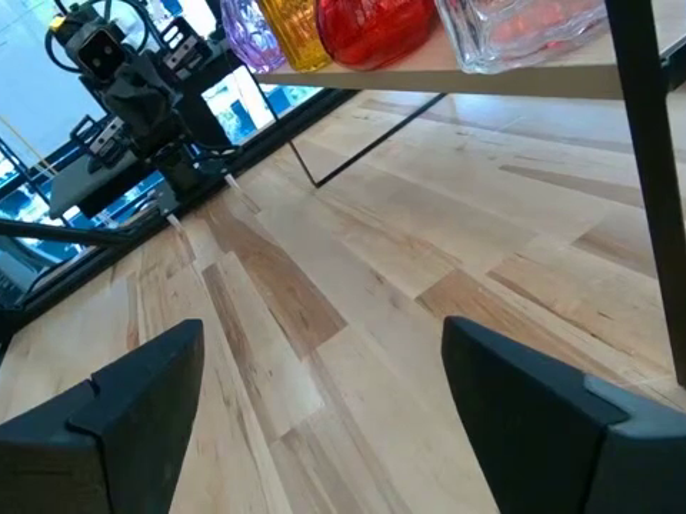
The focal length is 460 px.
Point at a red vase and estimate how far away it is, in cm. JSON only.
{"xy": [373, 30], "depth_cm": 23.5}
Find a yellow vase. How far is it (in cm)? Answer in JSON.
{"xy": [306, 42], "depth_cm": 31.9}
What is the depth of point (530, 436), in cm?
7.4
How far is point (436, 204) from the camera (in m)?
0.391
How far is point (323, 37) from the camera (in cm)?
25.9
